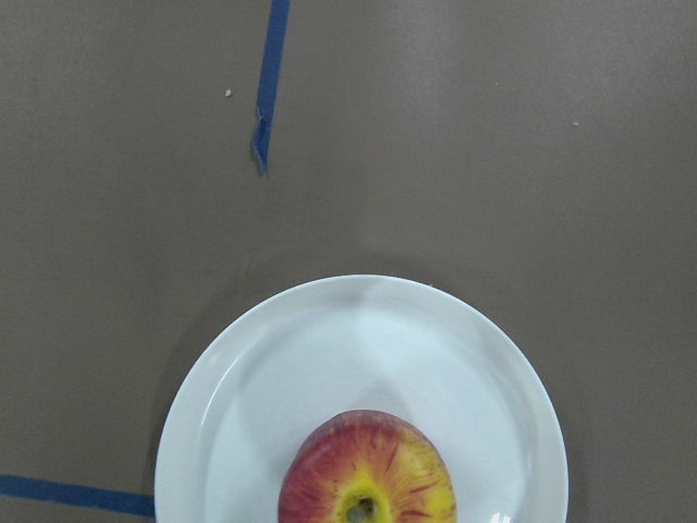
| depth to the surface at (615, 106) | 266 millimetres. |
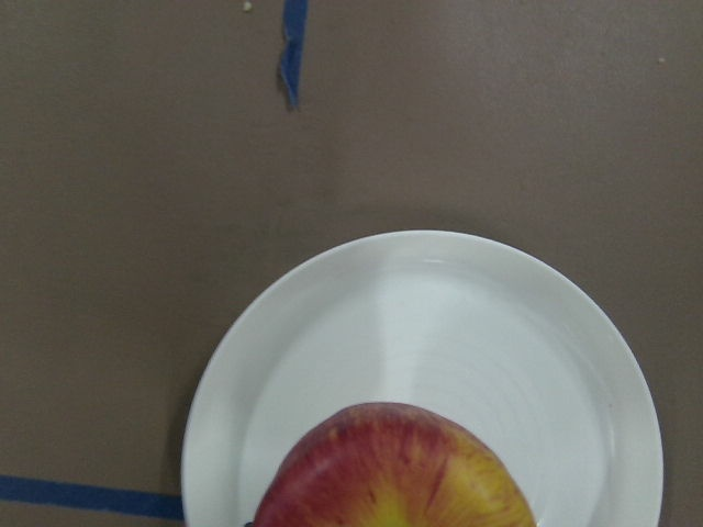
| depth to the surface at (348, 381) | 210 millimetres. |
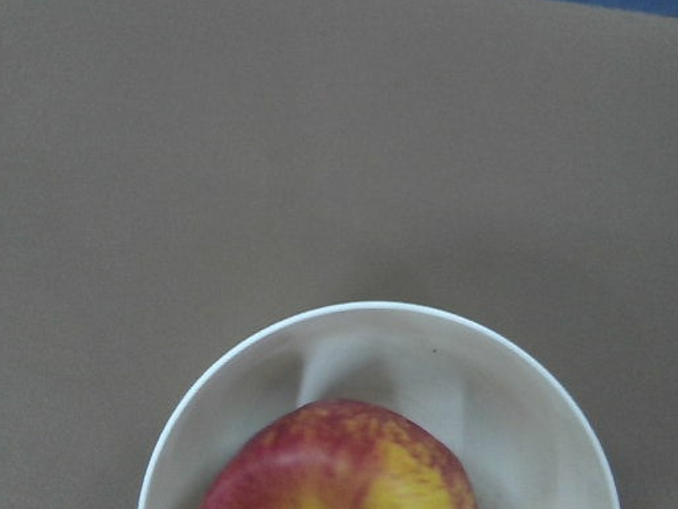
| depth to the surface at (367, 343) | 186 millimetres. |
